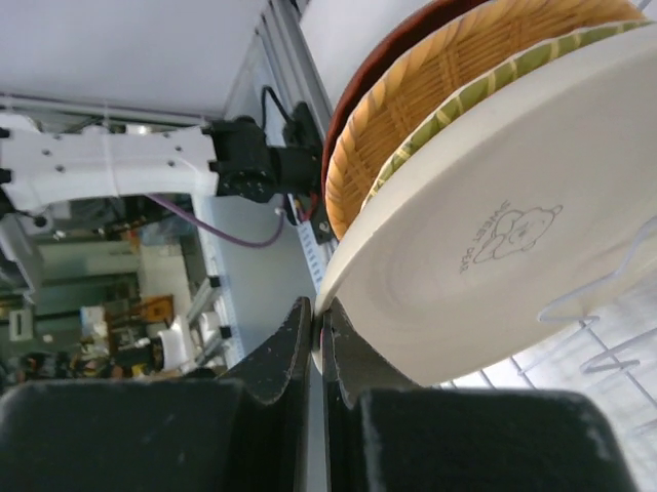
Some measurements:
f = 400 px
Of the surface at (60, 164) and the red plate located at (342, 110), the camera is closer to the red plate located at (342, 110).
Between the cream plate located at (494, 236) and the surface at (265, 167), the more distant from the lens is the surface at (265, 167).
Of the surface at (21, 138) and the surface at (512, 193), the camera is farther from the surface at (21, 138).
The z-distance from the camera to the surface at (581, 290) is 20 centimeters.
